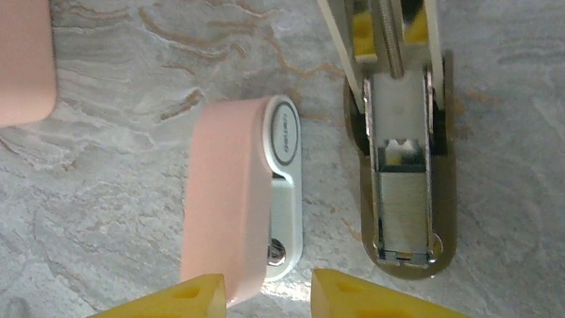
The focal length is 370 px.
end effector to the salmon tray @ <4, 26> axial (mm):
107
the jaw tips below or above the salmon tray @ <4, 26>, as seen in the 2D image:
below
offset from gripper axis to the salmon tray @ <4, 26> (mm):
left 120; up 51
